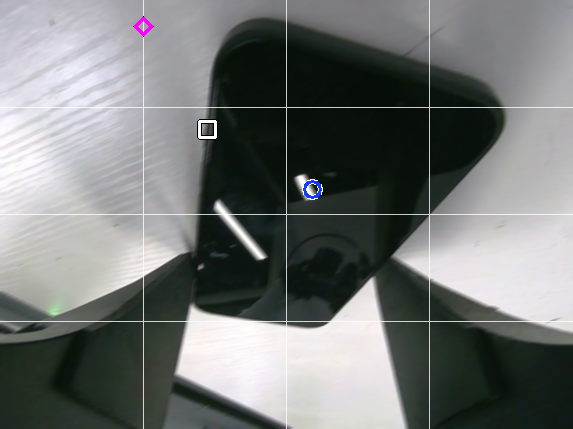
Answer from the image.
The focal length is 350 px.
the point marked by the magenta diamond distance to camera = 8.0 centimetres
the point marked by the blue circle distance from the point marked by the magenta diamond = 6.0 centimetres
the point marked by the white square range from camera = 9.3 centimetres
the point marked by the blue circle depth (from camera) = 10.6 centimetres
